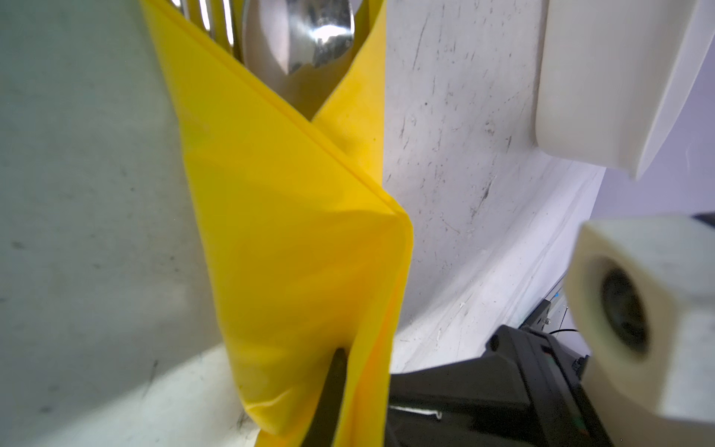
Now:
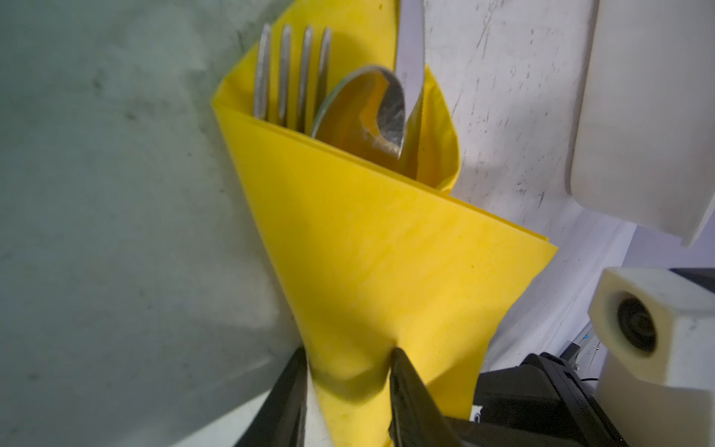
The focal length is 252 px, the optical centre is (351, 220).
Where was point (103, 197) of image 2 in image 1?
[81, 62]
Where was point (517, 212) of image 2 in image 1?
[487, 153]
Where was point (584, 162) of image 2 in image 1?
[546, 107]
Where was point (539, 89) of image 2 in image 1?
[502, 27]
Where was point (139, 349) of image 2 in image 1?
[126, 235]
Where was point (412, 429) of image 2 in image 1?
on the gripper
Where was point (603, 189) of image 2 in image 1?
[564, 132]
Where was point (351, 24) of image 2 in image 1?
out of view
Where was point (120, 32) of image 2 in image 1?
out of view
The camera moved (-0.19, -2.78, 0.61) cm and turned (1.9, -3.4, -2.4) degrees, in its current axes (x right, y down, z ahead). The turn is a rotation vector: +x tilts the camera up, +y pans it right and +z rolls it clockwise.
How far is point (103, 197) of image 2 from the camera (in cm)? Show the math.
Same point in image 1: (81, 62)
Lens distortion: small, but non-square pixels can throw off triangulation
Depth ≈ 5.2 cm
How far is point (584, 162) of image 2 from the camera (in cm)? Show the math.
Same point in image 1: (546, 107)
Lens distortion: small, but non-square pixels can throw off triangulation
Depth ≈ 17.1 cm
